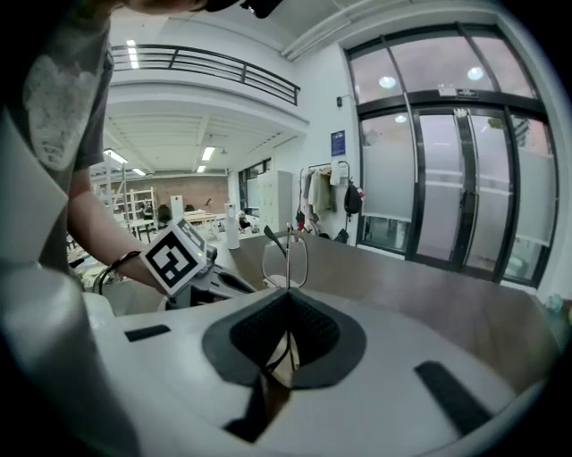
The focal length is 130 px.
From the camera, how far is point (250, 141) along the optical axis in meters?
3.521

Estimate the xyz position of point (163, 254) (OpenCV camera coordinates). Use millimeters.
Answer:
(-145, 36, 124)

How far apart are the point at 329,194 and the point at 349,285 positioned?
201.1 cm

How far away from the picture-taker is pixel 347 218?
75.92 inches

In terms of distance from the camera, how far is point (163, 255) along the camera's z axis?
124mm

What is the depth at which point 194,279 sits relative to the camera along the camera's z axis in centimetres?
14.6

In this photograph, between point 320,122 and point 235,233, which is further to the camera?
point 320,122

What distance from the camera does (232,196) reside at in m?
5.760

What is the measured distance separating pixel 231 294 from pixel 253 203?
18.333ft

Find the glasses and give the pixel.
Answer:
(286,255)

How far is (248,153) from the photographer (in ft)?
14.906

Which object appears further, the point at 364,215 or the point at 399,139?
the point at 364,215

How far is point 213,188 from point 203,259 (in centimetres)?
668.2

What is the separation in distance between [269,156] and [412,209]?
3.963 m

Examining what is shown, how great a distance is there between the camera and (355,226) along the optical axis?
221.5 centimetres

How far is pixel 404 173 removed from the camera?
5.142 feet

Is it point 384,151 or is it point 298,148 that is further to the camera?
point 298,148

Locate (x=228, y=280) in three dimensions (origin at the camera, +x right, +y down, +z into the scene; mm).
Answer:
(-103, 99, 216)
